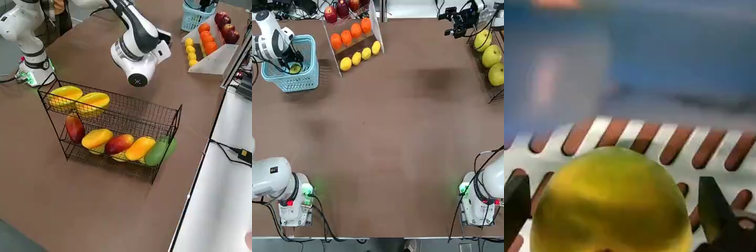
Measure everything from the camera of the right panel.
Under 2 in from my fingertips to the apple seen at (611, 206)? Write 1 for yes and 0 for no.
1
